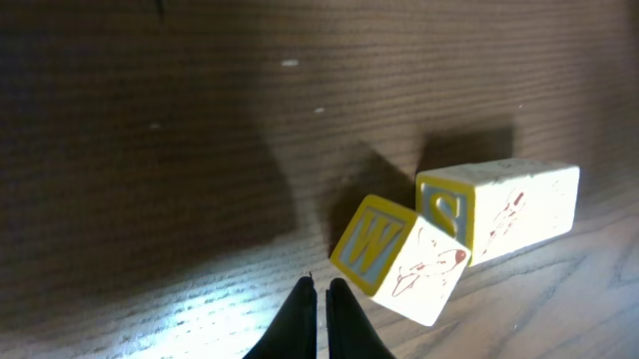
Now find how far point column 60, row 235 is from point column 110, row 268. Measure in inches. Answer in JSON. Answer: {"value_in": 0.6}
Which lies at a shorter distance from the camera: point column 288, row 235 or point column 110, row 268? Answer in JSON. Answer: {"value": "point column 110, row 268"}
Is point column 453, row 202 nearer the camera than point column 67, row 306 is? Answer in JSON. Answer: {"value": false}
Depth to point column 60, row 235, please. Measure in inches. Answer in JSON. Answer: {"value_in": 3.3}
Need to know if point column 584, row 179 is further from the camera than point column 7, row 294. Answer in JSON. Answer: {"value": true}
